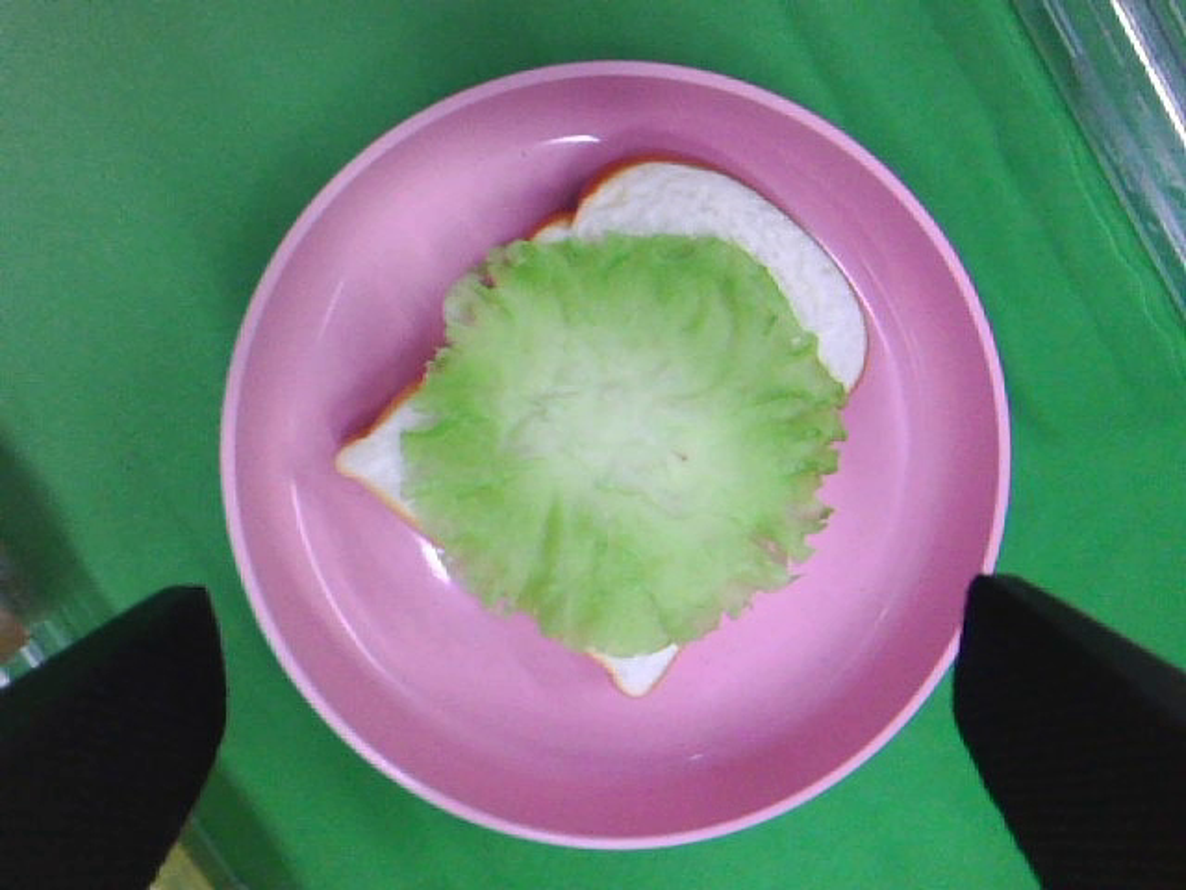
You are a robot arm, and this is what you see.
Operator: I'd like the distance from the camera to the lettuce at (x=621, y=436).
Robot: 24.5 centimetres.
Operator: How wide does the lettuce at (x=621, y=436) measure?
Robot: 11.2 centimetres.
